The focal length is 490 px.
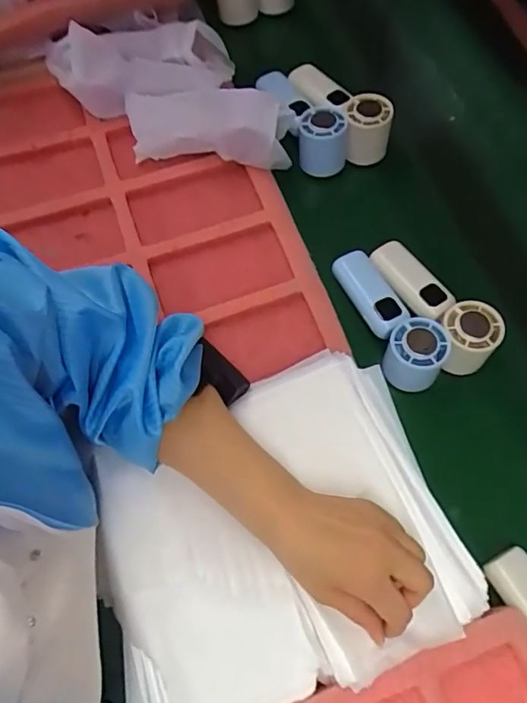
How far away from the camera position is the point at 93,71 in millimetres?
527

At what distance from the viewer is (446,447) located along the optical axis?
1.568 feet

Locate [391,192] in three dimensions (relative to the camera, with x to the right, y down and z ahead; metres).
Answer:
(0.154, -0.191, 0.594)

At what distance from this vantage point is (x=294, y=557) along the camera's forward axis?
362 millimetres

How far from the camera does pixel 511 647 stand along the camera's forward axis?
0.387 meters

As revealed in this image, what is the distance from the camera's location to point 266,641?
1.224ft

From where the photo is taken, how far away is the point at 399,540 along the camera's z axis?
0.366m

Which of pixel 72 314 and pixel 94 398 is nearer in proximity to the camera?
pixel 72 314

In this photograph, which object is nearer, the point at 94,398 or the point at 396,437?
the point at 94,398

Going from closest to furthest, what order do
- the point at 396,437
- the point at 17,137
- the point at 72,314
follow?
the point at 72,314
the point at 396,437
the point at 17,137

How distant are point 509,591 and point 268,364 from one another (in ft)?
0.921

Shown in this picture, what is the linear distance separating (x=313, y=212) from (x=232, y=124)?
146 millimetres

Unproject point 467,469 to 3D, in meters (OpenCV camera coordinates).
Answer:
(0.193, 0.112, 0.467)

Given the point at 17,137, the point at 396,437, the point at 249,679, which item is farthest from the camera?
the point at 17,137

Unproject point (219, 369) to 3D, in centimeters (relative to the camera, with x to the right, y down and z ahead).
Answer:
(-3.9, 1.6, 43.7)

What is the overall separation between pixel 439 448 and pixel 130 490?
11.39 inches

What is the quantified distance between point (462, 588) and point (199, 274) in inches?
14.60

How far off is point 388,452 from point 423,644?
0.146m

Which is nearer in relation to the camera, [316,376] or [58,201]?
[316,376]

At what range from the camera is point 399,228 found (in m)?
0.615

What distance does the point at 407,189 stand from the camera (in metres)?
0.594

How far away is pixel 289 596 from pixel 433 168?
496 millimetres

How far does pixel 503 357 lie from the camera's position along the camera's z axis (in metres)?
0.489
